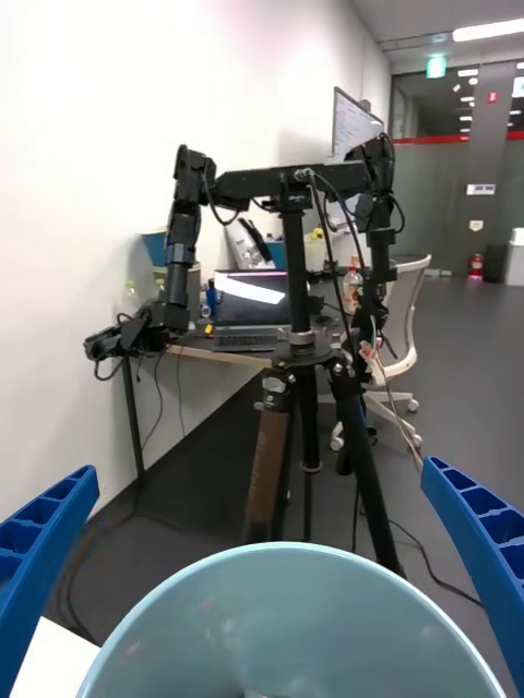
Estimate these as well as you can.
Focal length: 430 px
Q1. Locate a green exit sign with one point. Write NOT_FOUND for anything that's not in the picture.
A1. (436, 67)

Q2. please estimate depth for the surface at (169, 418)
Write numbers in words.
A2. two hundred ten centimetres

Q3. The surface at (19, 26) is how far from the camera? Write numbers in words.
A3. one hundred eighteen centimetres

